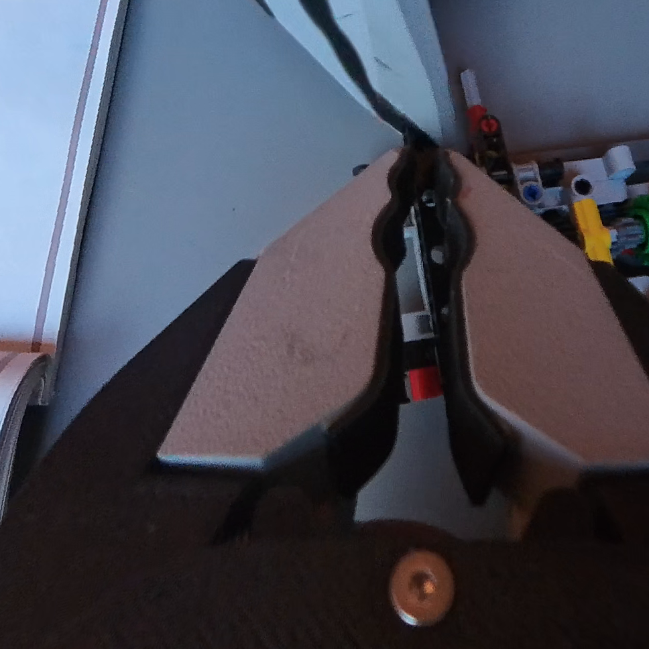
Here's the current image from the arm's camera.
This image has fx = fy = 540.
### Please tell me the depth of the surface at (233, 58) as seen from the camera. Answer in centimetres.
Approximately 18.3 cm.

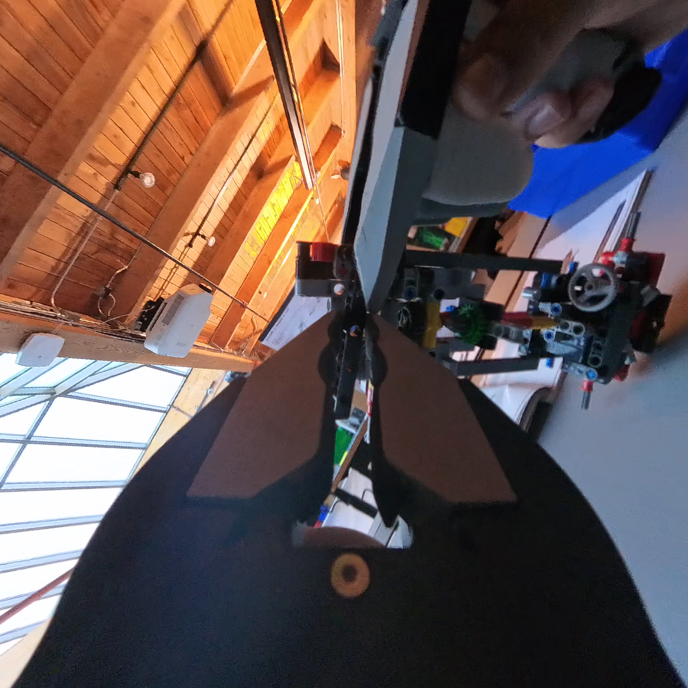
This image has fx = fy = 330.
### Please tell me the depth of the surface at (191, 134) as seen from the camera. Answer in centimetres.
Approximately 339.7 cm.

